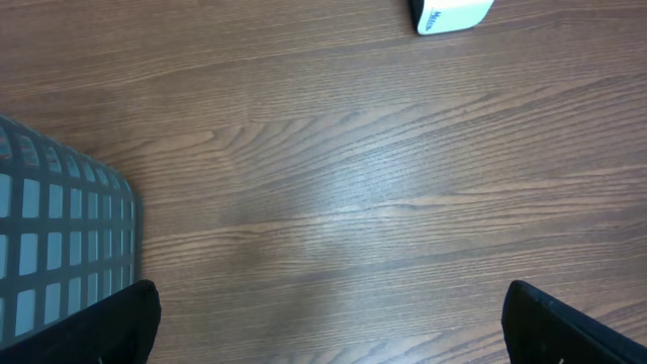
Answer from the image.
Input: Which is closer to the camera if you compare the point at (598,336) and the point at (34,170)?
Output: point at (598,336)
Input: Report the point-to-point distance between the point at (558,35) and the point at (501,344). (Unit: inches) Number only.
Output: 16.1
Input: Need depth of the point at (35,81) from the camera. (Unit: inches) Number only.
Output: 16.3
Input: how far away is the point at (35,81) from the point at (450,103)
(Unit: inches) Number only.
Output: 20.9
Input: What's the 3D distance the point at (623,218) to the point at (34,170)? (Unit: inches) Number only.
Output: 23.7
